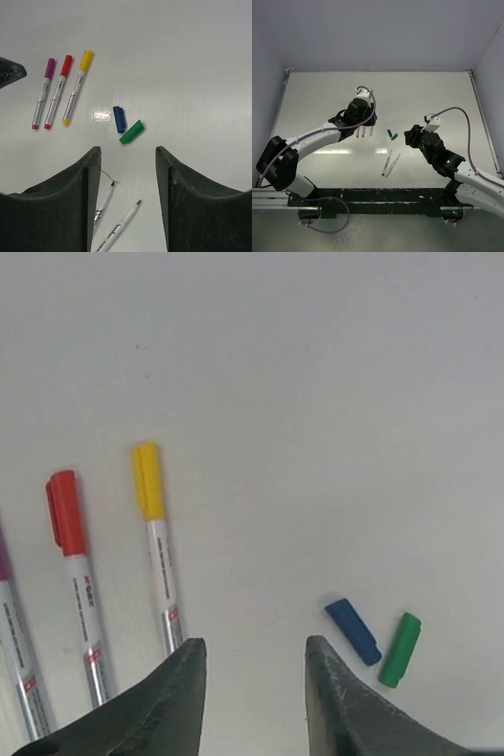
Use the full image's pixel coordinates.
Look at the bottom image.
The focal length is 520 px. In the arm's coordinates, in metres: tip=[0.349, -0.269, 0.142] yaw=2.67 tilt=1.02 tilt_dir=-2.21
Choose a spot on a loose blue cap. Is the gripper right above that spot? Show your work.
Loose blue cap: pixel (354, 632)
Spot straight below the gripper: (200, 646)
Offset right in the picture: about 0.082 m
Offset up in the picture: about 0.008 m
Picture right, in the arm's axes = (cos(yaw), sin(yaw)) = (cos(2.67), sin(2.67)) = (-0.891, 0.454)
Picture up, in the arm's axes = (-sin(yaw), cos(yaw)) = (-0.454, -0.891)
Move = offset right * picture right + offset up * picture up = 0.082 * (-0.891, 0.454) + 0.008 * (-0.454, -0.891) = (-0.077, 0.030) m
New position = tip + move = (0.349, -0.269) + (-0.077, 0.030) = (0.272, -0.239) m
Distance to move = sqrt((-0.077)^2 + 0.030^2) = 0.083 m
Lined up (within 0.02 m)? 0.083 >= 0.02, so no
